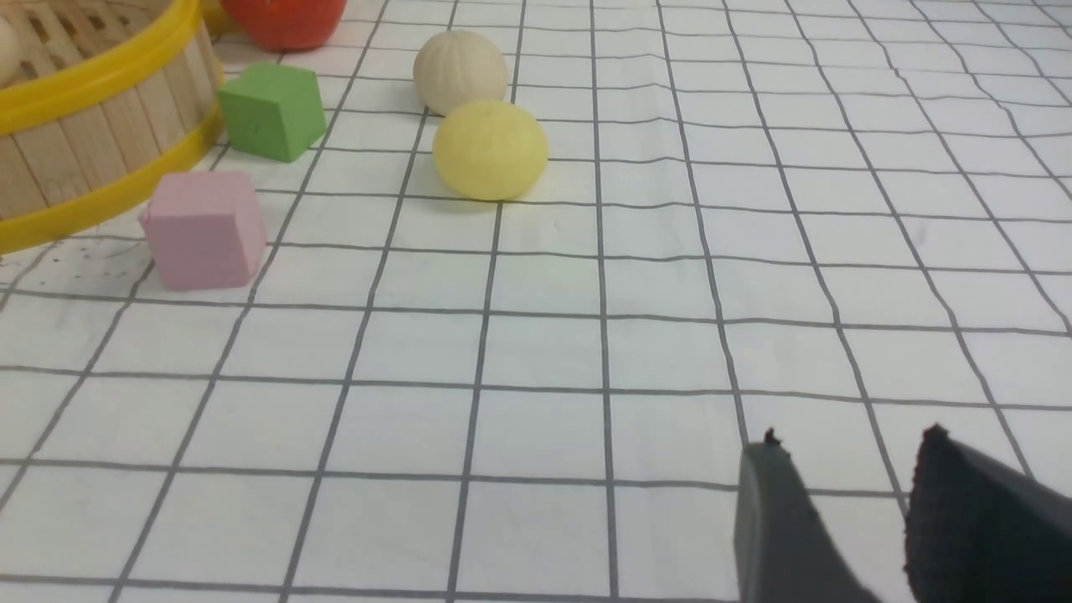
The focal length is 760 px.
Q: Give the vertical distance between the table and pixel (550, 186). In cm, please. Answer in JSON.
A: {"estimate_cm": 0.0}
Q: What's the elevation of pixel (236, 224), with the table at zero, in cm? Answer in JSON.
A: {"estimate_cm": 3.1}
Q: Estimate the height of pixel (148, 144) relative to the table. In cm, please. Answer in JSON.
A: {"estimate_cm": 2.5}
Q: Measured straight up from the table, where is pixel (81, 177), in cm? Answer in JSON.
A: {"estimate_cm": 2.4}
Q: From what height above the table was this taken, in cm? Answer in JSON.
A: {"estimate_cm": 21.2}
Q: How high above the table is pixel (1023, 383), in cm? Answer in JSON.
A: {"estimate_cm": 0.0}
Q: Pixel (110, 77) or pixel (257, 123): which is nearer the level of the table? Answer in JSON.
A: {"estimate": "pixel (257, 123)"}
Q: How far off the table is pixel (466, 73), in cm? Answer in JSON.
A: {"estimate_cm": 2.8}
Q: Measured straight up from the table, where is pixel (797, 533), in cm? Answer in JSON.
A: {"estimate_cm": 13.6}
